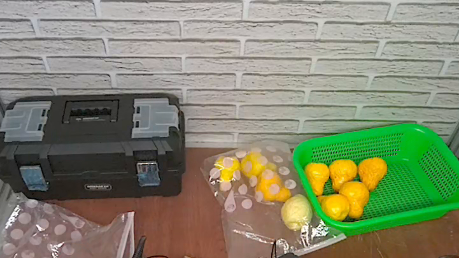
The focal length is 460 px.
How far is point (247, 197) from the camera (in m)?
1.104
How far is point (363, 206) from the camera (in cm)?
106.0
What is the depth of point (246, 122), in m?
1.215
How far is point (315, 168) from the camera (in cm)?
110.5
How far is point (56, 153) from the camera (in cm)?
98.4
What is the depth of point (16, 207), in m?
0.981
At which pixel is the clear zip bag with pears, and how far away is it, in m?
(251, 185), 1.077 m
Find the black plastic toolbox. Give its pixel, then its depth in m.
(78, 147), 0.988 m
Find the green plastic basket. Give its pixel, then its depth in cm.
(396, 174), 116.4 cm
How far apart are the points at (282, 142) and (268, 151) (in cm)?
9.0
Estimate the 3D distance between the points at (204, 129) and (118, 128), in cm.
28.2
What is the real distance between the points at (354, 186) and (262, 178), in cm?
21.8
